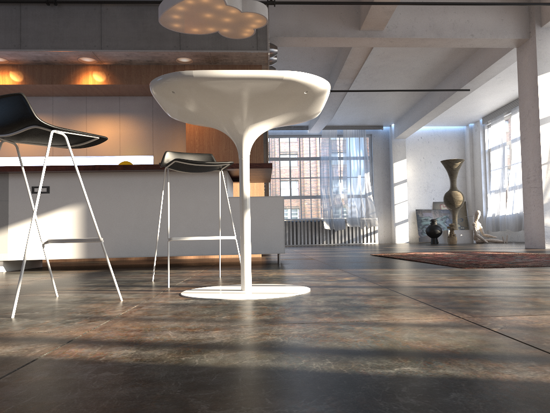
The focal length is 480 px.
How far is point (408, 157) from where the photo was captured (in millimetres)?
16374

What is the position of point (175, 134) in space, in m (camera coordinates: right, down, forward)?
(-1.81, -1.24, 7.17)

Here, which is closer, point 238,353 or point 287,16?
point 238,353

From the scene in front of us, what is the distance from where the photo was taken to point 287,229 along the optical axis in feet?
51.3

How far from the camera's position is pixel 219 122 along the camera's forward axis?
225 cm

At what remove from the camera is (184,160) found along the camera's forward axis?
2.69 m

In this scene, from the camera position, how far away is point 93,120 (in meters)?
7.10

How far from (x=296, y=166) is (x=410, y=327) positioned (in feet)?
48.9

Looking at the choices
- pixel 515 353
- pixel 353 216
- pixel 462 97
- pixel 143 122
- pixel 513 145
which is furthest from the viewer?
pixel 353 216

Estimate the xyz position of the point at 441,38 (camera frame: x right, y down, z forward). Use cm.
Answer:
(232, -282, 754)

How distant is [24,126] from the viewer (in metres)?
1.84

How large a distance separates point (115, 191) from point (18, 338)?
3.36m

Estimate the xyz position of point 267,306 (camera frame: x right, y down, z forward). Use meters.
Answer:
(-0.10, 0.34, 1.78)

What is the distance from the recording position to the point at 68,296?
229cm

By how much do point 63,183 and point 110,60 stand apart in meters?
2.73

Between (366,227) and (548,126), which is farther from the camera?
(366,227)

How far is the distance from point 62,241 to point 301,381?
171 cm

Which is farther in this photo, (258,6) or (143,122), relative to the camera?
(143,122)

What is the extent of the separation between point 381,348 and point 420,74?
429 inches

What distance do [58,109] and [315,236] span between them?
9.87m

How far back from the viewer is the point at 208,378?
0.87 meters

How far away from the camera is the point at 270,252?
4.54 meters

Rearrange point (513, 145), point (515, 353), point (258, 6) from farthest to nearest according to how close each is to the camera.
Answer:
point (513, 145) → point (258, 6) → point (515, 353)
